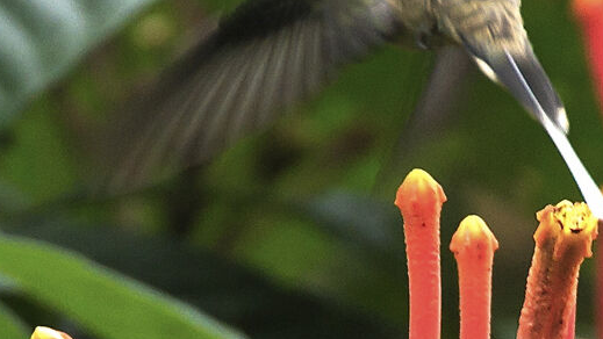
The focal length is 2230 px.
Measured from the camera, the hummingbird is 54cm away.
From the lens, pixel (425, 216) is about 54cm away.
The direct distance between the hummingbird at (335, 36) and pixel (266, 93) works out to 4cm.
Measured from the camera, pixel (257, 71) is 59cm away.
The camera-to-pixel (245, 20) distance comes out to 57cm.
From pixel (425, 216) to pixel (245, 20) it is 7cm.
